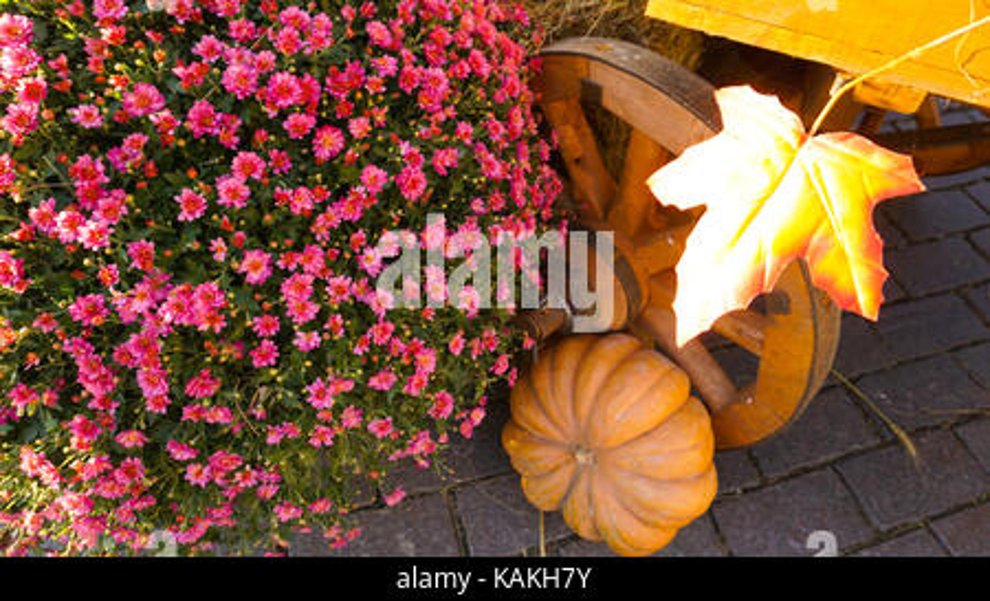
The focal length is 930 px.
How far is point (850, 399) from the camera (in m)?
1.273
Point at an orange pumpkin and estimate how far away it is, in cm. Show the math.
Position in the image: (612, 441)
Opposite edges: (542, 353), (680, 527)
Apparent size = √((680 − 542)² + (527 − 353)²) = 222 px
Physical size ≈ 26.0 cm
Depth = focal length × physical size ÷ apparent size = 930 × 26.0 ÷ 222 = 108.9 cm
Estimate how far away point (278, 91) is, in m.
0.804
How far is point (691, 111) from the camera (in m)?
0.905
